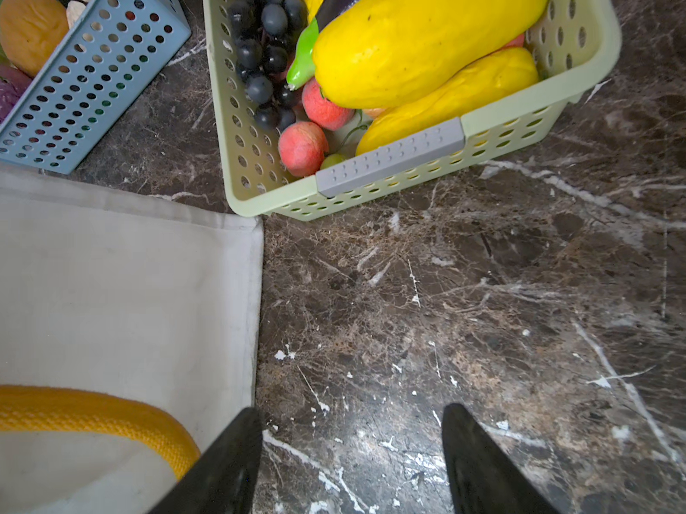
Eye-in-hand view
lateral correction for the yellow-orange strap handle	Left 13.3 centimeters.
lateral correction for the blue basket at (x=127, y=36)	Left 23.7 centimeters.
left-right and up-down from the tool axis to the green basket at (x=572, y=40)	Right 10.9 centimeters, up 11.2 centimeters.
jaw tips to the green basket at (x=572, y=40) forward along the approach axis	10.6 centimeters.
